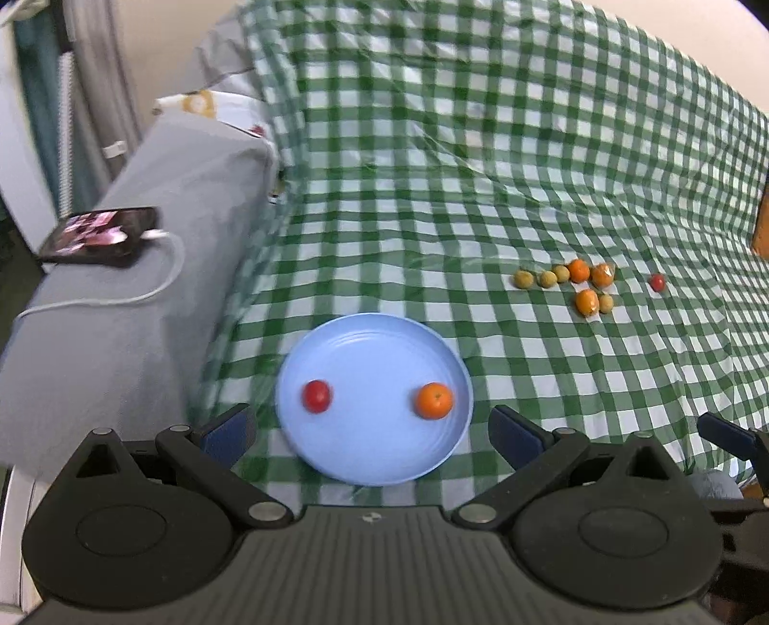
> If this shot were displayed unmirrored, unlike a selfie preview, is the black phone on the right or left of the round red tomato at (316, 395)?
left
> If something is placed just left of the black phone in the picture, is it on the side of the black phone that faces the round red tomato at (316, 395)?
no
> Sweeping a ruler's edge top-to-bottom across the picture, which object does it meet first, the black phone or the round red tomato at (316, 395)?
the black phone
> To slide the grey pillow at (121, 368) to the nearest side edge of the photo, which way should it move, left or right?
left
